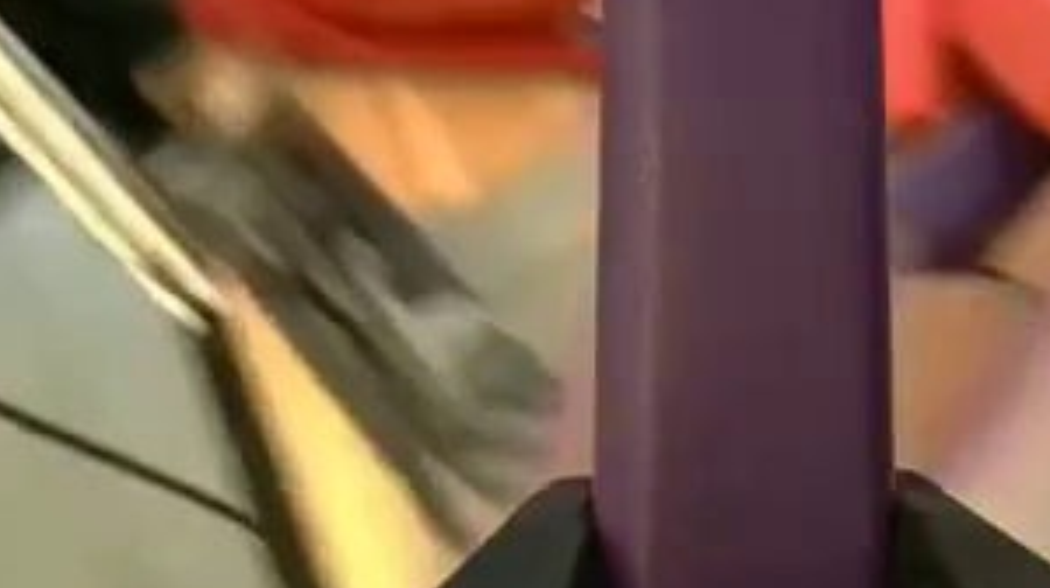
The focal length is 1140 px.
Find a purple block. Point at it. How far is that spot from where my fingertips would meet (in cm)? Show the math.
Where the fingertips would meet: at (744, 533), depth: about 10.9 cm
Purple block: at (747, 295), depth: about 9.4 cm
Forward = object depth - fingertip depth = 9.4 - 10.9 = -1.5 cm
Right of the fingertips: about -0.1 cm
Down from the fingertips: about -2.2 cm
Total distance = sqrt(forward^2 + right^2 + down^2) = sqrt((-1.5)^2 + (-0.1)^2 + (-2.2)^2) = 2.7 cm
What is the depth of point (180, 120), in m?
0.418
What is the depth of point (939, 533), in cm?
8.8
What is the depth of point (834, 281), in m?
0.094
